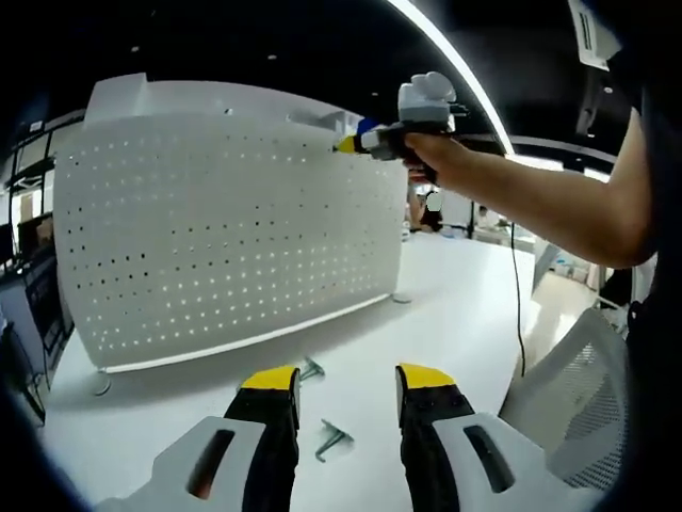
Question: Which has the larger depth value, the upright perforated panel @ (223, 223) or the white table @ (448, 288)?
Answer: The white table

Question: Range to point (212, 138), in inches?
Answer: 9.5in

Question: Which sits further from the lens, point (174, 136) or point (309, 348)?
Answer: Point (309, 348)

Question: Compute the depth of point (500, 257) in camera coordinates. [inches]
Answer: 45.9in

